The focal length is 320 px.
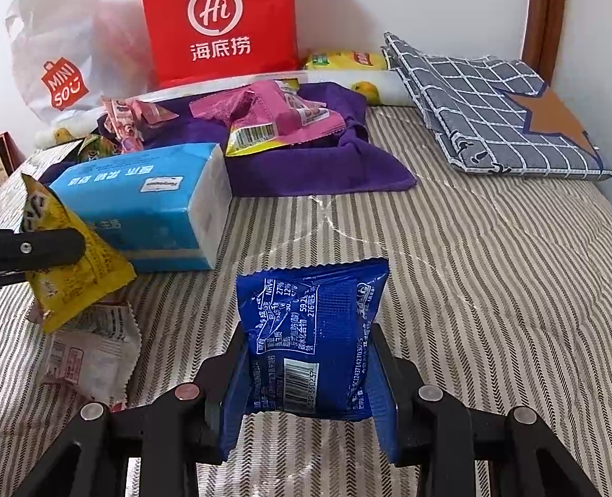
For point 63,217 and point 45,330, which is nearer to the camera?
point 45,330

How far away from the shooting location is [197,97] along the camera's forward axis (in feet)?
1.292

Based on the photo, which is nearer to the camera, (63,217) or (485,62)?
(63,217)

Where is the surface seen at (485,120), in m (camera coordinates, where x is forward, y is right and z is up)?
(0.315, 0.209, 0.149)

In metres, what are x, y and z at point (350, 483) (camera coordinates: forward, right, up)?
(0.115, 0.019, -0.104)

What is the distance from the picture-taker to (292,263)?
211 millimetres

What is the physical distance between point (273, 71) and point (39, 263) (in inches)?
16.50

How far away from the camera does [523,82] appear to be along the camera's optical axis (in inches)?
14.64

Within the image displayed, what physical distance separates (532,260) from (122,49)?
611 mm

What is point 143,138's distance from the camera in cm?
35.2

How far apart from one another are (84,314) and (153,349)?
0.048m

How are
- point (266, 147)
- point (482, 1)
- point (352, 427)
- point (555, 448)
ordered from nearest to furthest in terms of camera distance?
point (555, 448) < point (352, 427) < point (266, 147) < point (482, 1)

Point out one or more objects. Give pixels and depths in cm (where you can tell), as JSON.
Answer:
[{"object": "red paper bag", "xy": [219, 8], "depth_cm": 35.6}, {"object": "folded checked cloth", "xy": [487, 113], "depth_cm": 33.0}, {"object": "blue snack packet", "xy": [308, 328], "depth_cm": 10.1}, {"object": "white shop bag", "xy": [56, 50]}, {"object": "white packet", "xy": [93, 354], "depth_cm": 14.5}]

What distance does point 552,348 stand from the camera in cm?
14.8

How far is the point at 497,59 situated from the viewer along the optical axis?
41.1cm

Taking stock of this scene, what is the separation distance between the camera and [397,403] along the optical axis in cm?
7.4

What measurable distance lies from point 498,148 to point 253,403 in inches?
12.35

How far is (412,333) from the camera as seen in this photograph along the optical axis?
16.7cm
